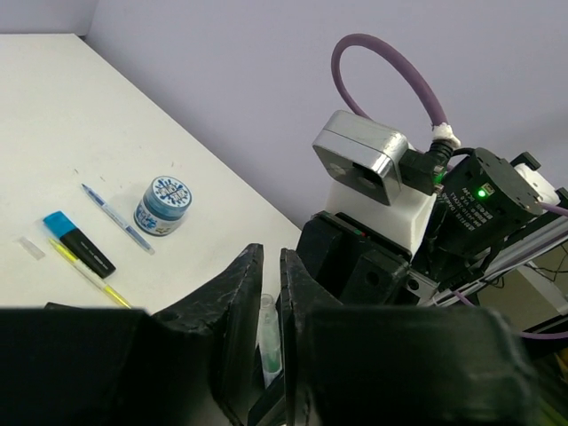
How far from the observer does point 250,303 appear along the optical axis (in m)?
0.12

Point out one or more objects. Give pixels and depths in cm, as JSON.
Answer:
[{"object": "blue cap", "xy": [58, 224], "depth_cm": 43.8}, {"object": "thin blue pen", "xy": [116, 217], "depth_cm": 50.7}, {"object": "thin yellow pen", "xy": [90, 276], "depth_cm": 43.0}]

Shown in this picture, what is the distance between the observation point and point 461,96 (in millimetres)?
609

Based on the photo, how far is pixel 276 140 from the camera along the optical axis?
0.75 metres

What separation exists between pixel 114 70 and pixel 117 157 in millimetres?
277

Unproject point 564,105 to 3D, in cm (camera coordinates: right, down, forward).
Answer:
(46.2, -18.3, 56.9)

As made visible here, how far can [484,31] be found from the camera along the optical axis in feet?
1.83

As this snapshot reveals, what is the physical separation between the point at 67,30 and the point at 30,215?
0.50 m

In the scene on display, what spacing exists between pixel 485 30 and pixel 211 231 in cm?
56.2

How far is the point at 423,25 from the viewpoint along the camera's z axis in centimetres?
57.9

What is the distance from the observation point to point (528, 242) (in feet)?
2.21

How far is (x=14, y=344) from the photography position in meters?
0.03

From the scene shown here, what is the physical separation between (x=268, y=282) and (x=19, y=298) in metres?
0.36

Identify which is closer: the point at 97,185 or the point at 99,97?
the point at 97,185

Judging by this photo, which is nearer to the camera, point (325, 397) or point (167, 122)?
point (325, 397)

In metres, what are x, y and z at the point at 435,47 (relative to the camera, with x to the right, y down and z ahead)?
(0.258, -0.288, 0.588)

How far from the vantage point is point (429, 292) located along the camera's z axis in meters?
0.18
